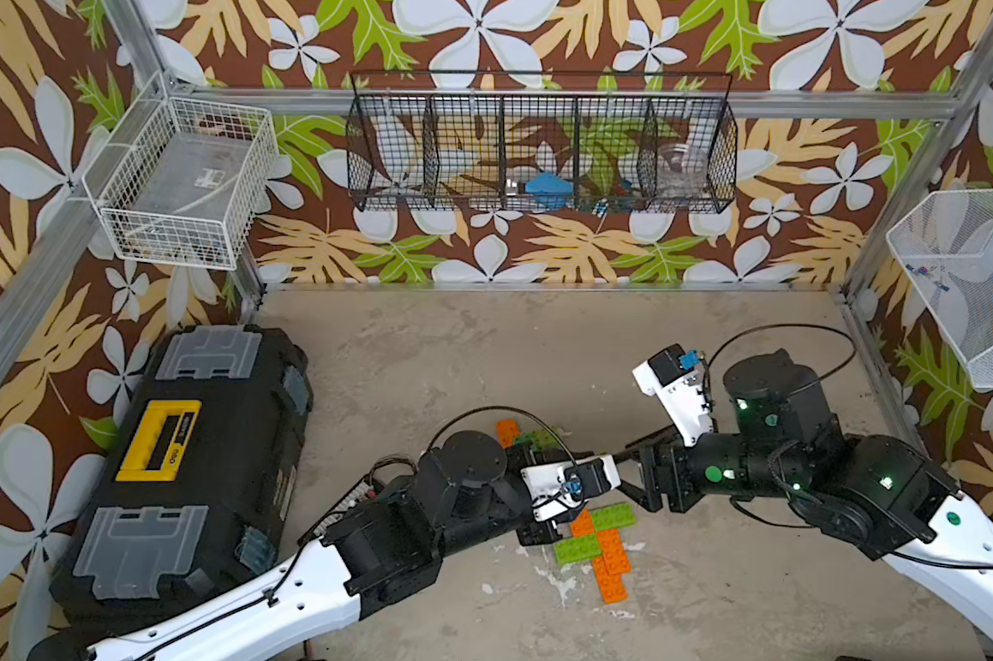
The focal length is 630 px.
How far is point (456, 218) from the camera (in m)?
1.157
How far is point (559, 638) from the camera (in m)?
0.832
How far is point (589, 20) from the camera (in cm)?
87.3
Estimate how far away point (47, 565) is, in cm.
72.1
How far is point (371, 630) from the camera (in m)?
0.833
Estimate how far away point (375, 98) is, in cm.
92.4
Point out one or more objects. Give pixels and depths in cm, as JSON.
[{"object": "white wire basket", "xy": [177, 182], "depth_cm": 86.8}, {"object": "black yellow toolbox", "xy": [189, 509], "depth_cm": 74.4}, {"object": "black wire basket", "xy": [631, 142], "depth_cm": 98.8}]
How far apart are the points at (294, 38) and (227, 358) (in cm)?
46.6
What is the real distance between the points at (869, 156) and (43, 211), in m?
1.189
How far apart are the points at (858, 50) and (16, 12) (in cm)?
106.0
